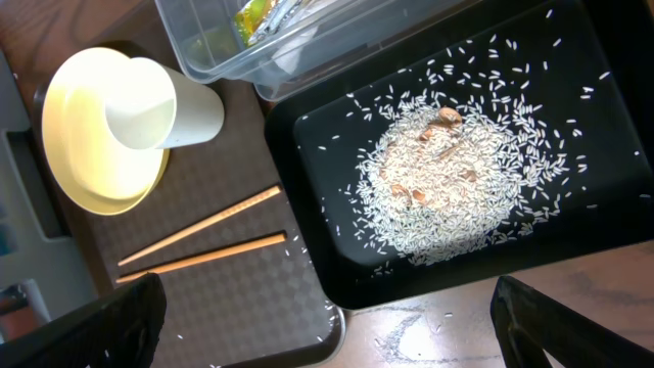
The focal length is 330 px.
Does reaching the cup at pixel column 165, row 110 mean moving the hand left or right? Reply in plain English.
To reach the cup at pixel column 165, row 110, the hand has to go left.
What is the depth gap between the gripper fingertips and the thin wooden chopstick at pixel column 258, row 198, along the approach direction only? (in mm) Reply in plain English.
Looking down the gripper's axis, the fingertips are behind the thin wooden chopstick at pixel column 258, row 198 by 225 millimeters.
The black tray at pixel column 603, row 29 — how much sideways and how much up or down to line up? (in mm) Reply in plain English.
To aim the arm at the black tray at pixel column 603, row 29, jog it 198 millimeters right and 73 millimeters up.
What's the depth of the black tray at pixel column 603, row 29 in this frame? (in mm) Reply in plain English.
Seen from the camera, the black tray at pixel column 603, row 29 lies at a depth of 234 millimeters.
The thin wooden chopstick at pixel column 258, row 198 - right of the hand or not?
Nope
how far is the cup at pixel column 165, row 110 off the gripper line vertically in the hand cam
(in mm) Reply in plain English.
On the wrist cam picture, the cup at pixel column 165, row 110 is away from where the fingers aim, vertically, by 6 millimeters up.
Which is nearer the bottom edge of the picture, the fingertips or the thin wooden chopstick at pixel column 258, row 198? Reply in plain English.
The fingertips are nearer the bottom of the picture than the thin wooden chopstick at pixel column 258, row 198.
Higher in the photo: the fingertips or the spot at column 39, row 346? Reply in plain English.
In the photo, the fingertips appear higher than the spot at column 39, row 346.
